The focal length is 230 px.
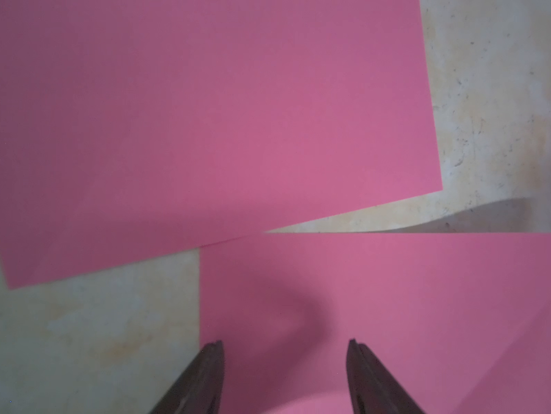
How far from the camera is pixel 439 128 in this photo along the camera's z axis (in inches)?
4.64

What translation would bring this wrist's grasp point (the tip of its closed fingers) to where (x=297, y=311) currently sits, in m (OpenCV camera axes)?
(0.009, -0.012, 0.004)

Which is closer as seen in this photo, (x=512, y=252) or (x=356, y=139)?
(x=356, y=139)

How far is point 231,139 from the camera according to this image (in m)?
0.092

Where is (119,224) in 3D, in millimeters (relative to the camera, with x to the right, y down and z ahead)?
(-55, 6, 82)

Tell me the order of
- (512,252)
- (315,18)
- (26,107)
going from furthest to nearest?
(512,252) → (315,18) → (26,107)

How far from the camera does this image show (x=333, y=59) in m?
0.103

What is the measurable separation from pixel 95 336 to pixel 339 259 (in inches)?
3.80

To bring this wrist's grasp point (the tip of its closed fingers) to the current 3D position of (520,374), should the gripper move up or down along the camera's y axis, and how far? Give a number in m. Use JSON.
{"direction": "down", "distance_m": 0.036}

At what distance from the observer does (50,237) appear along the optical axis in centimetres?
7.7

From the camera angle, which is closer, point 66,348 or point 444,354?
point 66,348

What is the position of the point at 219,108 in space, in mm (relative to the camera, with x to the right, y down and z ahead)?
(-22, -35, 91)

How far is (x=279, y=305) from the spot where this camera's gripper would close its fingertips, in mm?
15

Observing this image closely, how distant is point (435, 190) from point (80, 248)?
154 mm

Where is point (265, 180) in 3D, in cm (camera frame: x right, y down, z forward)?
(-0.4, -1.0, 9.5)

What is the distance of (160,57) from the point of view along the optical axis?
0.086m

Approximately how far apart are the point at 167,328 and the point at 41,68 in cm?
9.2

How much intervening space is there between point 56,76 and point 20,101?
13 millimetres

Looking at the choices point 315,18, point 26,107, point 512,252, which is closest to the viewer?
point 26,107

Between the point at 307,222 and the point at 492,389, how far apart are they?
13.8 centimetres

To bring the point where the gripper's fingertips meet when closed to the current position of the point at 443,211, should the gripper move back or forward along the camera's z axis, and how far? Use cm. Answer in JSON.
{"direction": "forward", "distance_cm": 2.5}

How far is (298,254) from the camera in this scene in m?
0.098

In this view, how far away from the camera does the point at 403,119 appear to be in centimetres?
11.2

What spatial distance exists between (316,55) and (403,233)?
0.085 meters

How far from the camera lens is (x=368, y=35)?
107 millimetres

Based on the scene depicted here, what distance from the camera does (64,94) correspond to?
0.257 feet

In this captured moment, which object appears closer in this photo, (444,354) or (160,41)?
(160,41)
